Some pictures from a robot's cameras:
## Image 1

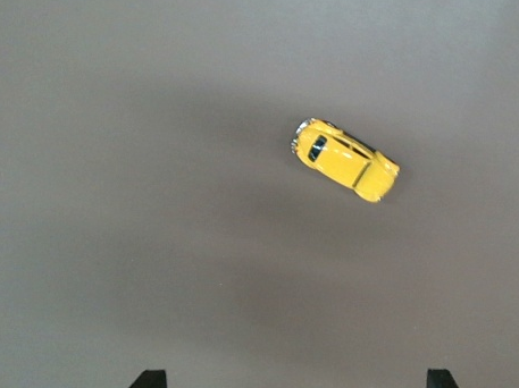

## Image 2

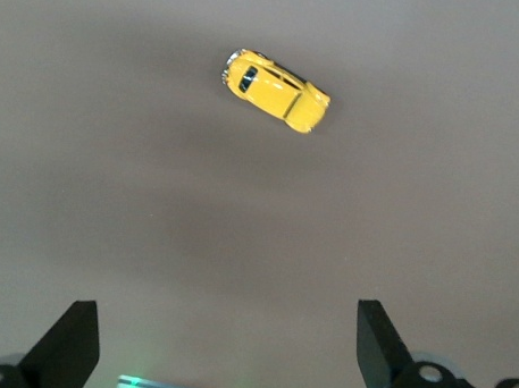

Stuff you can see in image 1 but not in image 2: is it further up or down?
up
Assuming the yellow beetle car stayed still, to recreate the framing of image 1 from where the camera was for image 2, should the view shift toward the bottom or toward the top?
toward the top
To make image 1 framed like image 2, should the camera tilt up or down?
down
